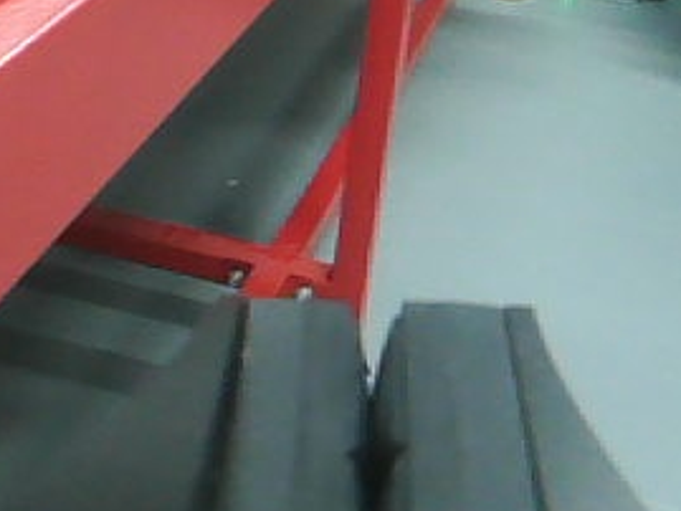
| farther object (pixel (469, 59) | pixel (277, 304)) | pixel (469, 59) |
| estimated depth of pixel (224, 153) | 200 cm |
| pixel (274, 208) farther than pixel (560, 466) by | 178 cm |
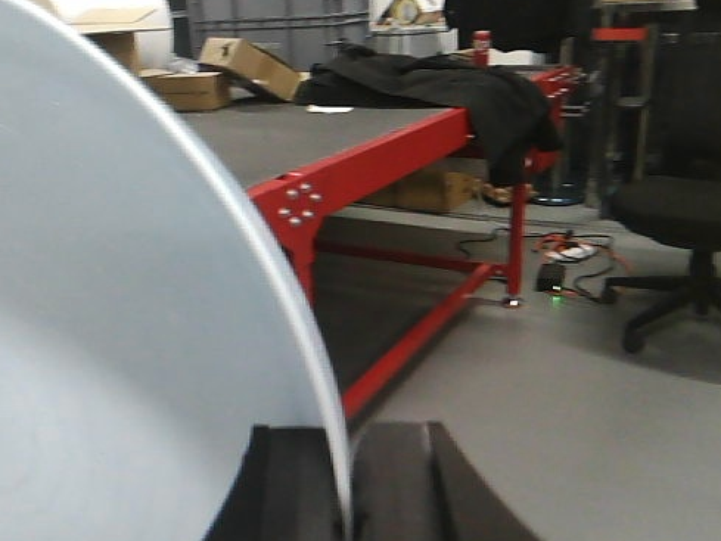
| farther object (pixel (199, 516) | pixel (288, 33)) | pixel (288, 33) |
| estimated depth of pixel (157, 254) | 13 cm |
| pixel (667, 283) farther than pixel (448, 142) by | 65 cm |
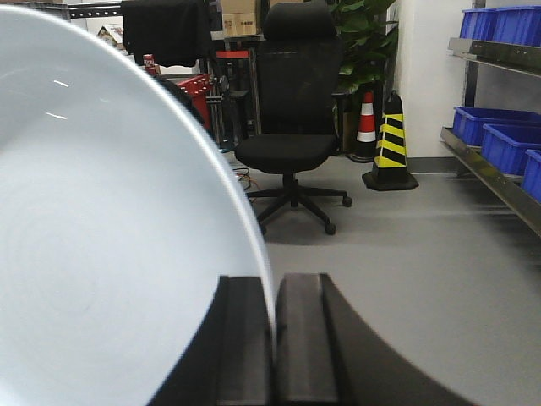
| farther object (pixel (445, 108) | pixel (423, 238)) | pixel (445, 108) |
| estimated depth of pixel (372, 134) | 340 cm |
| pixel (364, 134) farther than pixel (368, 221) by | 99 cm |
